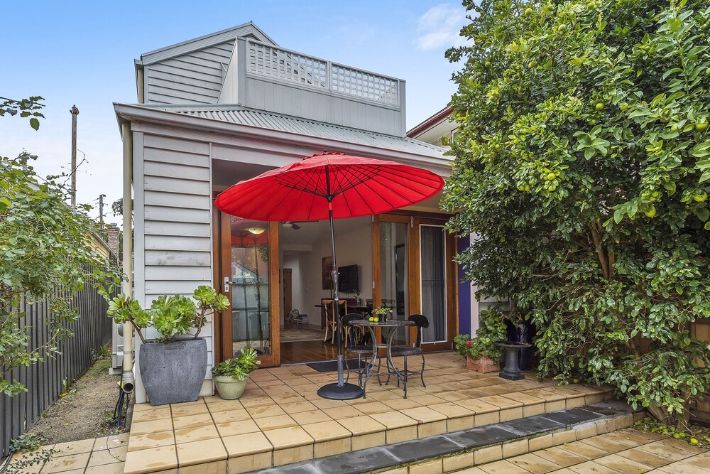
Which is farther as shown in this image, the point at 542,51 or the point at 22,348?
the point at 542,51

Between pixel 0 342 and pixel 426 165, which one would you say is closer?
pixel 0 342

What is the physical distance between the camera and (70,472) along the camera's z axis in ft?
8.56

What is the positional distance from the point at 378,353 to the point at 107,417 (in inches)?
103

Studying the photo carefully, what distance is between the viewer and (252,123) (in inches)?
176

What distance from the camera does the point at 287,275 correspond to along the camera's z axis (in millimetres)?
12695

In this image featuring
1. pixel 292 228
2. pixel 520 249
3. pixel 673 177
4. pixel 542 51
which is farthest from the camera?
pixel 292 228

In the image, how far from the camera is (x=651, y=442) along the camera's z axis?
10.7 ft

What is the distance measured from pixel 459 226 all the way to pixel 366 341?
3502 mm

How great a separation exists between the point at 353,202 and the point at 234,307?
79.7 inches

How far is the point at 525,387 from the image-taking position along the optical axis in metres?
4.05

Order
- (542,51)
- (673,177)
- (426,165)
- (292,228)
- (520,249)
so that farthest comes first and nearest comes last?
(292,228)
(426,165)
(520,249)
(542,51)
(673,177)

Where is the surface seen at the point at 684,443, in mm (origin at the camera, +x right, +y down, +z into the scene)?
(2598, 1626, 3246)

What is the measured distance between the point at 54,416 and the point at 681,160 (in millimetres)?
5405

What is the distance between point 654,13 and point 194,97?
6.87 metres

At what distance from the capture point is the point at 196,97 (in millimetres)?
7535

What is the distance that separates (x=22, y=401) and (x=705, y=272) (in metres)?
5.26

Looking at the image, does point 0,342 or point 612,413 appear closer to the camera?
point 0,342

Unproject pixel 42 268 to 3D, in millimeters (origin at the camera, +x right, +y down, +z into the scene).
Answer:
(-1678, 171, 2205)

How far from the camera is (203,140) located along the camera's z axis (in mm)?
3893

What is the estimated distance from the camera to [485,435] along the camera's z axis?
120 inches

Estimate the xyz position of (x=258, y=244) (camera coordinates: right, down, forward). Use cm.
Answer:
(-120, 10, 509)

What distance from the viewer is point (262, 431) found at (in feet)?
9.17
